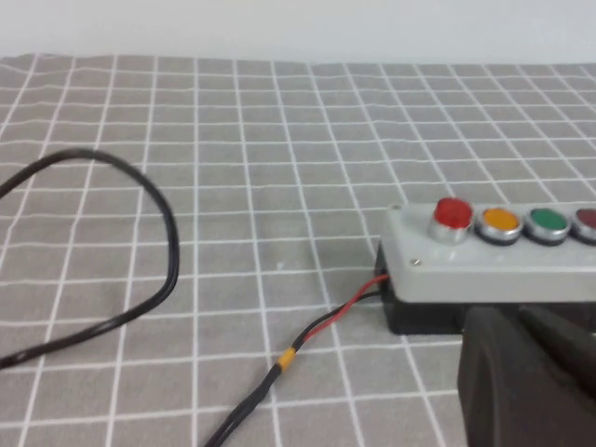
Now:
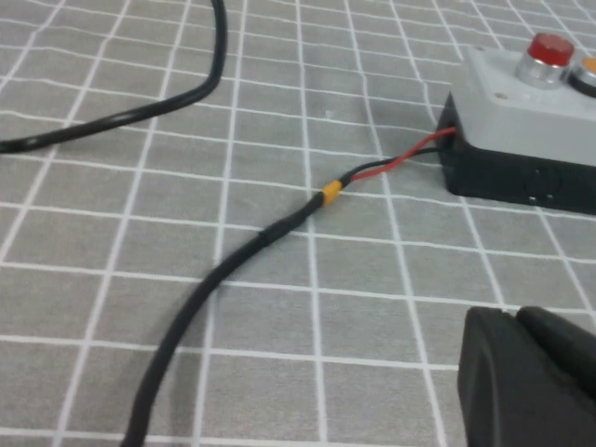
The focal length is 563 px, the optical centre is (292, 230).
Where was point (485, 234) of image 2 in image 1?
[426, 374]
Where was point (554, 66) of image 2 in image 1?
[457, 228]
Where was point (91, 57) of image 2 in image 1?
[64, 245]
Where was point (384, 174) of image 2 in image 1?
[333, 325]
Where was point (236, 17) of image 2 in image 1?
[189, 170]
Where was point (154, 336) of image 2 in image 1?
out of view
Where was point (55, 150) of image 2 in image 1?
[44, 357]
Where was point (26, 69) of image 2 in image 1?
[7, 271]
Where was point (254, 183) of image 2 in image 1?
[220, 358]
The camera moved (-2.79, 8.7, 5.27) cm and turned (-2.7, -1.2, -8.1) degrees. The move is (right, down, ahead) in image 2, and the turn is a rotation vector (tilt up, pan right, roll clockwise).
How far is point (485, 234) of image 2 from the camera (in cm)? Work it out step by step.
In image 1: (426, 374)
Lens distortion: small
Without the rotation = (426, 374) rotated by (2.7, 1.2, 8.1) degrees = (417, 365)
Shift in y = 365 - 234 = 131 px
Pixels from centre = 365 - 230 = 135 px
Depth = (focal length * move down - pixels from centre * move ahead) / shift = (563 * 8.7 - 135 * 5.27) / 131 = (4898.1 - 711.45) / 131 = 4186.65 / 131 = 32.0 cm
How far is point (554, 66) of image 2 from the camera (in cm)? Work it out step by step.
In image 1: (457, 228)
Lens distortion: small
Without the rotation = (457, 228) rotated by (2.7, 1.2, 8.1) degrees = (470, 226)
Shift in y = 226 - 66 = 160 px
Pixels from centre = 226 - 230 = -4 px
Depth = (focal length * move down - pixels from centre * move ahead) / shift = (563 * 8.7 - (-4) * 5.27) / 160 = (4898.1 - (-21.08)) / 160 = 4919.18 / 160 = 30.7 cm
